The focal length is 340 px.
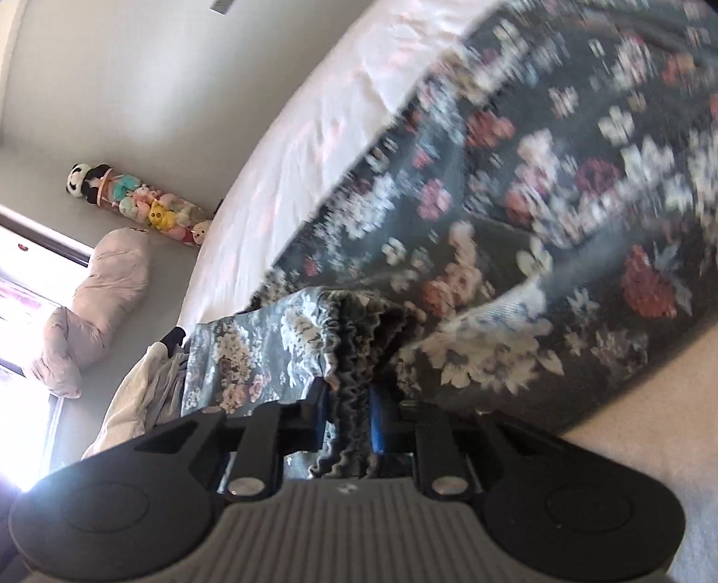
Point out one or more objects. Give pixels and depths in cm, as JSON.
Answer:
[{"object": "gathered trouser cuff", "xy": [350, 344], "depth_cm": 13.3}, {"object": "pink pillow", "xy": [100, 307], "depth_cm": 133.1}]

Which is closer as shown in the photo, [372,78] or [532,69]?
[532,69]

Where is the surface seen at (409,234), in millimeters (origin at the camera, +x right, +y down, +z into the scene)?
(30, -34, 201)

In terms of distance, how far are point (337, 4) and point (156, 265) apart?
174.8cm

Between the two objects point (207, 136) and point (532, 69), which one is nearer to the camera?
point (532, 69)

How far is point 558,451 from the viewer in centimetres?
6.3

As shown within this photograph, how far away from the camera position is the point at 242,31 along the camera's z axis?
125.2 centimetres

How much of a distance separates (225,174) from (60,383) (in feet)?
4.83

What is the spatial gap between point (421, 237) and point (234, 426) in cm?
14.6

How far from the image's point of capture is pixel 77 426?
1.07 metres

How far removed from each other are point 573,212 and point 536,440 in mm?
84

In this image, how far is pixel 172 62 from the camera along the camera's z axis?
1298mm

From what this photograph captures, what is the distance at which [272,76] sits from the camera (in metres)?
1.46

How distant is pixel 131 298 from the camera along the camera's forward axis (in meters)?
1.50

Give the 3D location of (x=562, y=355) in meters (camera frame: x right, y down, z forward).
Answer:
(0.069, 0.021, 0.100)

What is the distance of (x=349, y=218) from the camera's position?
0.27 m

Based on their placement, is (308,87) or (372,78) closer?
(372,78)

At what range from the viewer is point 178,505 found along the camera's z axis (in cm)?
4.5
